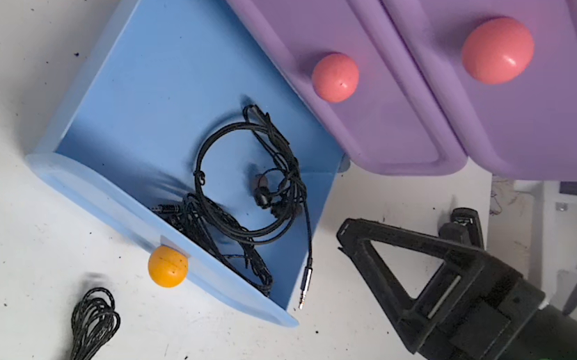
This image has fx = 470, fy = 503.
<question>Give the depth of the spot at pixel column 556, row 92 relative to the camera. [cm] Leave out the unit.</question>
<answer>22.9</answer>
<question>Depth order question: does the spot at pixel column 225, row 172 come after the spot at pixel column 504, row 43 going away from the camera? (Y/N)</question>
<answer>Y</answer>
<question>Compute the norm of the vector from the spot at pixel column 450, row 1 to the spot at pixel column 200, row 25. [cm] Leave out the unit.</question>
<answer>15.4</answer>
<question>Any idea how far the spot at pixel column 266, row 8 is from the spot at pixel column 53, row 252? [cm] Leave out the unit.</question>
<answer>17.2</answer>
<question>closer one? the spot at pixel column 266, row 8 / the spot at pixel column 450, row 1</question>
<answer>spot at pixel column 450, row 1</answer>
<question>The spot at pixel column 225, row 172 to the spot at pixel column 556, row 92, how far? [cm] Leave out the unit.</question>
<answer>18.7</answer>
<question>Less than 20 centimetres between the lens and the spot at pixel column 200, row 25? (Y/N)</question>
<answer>N</answer>
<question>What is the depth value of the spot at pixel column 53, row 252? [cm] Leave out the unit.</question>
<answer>24.8</answer>
